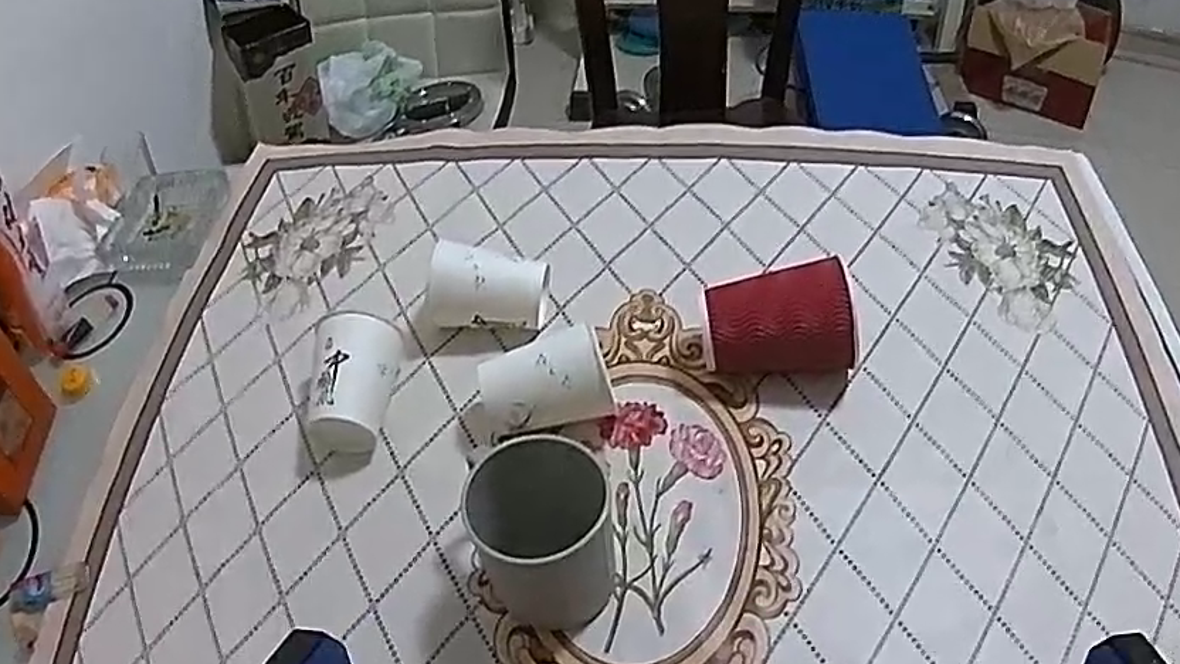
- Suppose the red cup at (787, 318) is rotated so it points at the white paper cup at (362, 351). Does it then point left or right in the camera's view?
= left
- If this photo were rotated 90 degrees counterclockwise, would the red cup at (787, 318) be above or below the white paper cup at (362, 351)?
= above
